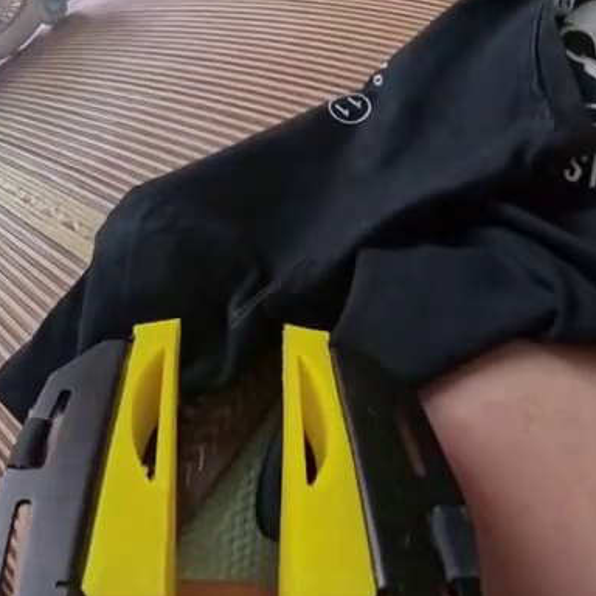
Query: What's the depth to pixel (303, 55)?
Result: 0.430 meters.
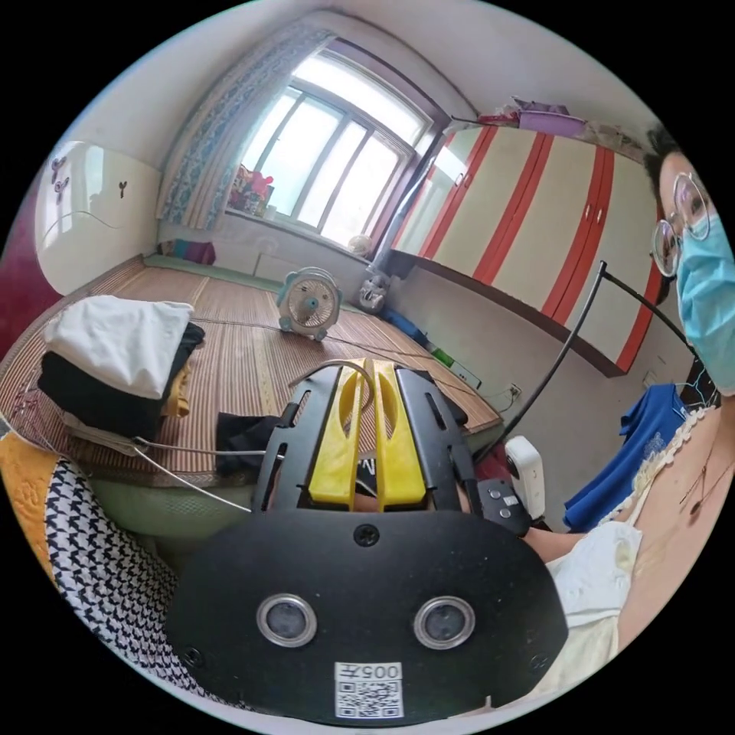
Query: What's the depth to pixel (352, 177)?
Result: 1.906 meters.
